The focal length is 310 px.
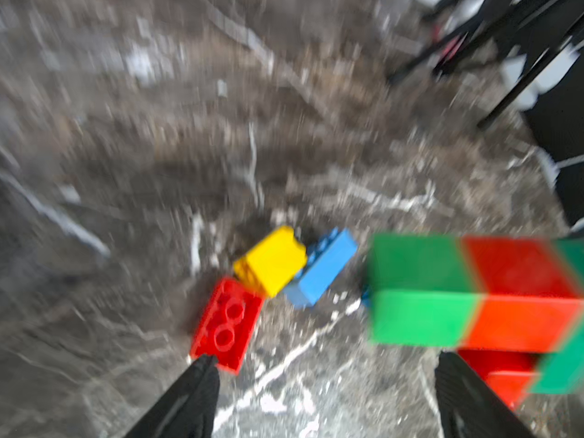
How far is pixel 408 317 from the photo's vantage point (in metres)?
0.12

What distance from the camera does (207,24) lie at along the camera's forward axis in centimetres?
29.4

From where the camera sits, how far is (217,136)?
26.9 cm

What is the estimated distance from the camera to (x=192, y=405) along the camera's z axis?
0.08 m

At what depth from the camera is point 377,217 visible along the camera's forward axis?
0.33m

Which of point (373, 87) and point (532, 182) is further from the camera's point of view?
point (532, 182)

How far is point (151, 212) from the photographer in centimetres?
23.0

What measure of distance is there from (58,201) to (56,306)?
0.196ft

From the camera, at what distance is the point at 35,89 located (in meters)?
0.22

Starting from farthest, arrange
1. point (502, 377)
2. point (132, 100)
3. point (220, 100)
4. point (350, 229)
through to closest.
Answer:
point (350, 229)
point (220, 100)
point (132, 100)
point (502, 377)

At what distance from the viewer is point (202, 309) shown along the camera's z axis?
230 mm

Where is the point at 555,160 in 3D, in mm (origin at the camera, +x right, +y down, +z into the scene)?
(580, -121, 614)

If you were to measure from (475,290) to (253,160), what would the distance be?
0.21 m

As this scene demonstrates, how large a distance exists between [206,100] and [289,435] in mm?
257

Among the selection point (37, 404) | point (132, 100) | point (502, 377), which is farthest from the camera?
point (132, 100)

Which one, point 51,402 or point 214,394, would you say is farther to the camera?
point 51,402

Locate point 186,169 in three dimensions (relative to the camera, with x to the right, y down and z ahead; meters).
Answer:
(-0.081, -0.038, 0.250)

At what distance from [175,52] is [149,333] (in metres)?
0.21

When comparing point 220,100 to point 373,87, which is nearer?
point 220,100

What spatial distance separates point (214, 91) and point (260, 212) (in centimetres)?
11.1

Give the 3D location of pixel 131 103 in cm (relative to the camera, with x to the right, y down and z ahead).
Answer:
(-12.2, -8.4, 24.4)

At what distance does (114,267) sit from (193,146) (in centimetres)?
10.0

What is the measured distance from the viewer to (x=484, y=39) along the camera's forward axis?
1.267 feet
